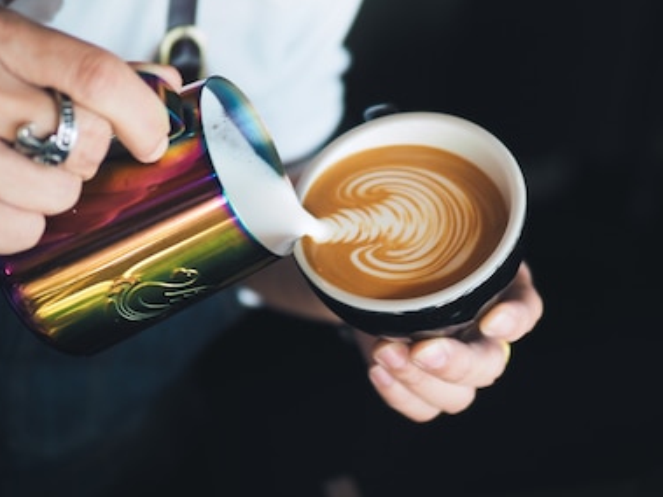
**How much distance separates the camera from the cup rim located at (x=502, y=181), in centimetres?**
~55.5 cm

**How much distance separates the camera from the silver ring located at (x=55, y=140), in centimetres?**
~46.4 cm

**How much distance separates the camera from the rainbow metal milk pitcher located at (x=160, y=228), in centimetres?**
~50.0 cm

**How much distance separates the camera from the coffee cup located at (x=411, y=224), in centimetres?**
~56.5 cm

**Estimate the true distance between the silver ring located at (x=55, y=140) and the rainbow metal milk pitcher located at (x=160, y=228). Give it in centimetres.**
~5.5 cm

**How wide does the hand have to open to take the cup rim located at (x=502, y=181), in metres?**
~0.093 m

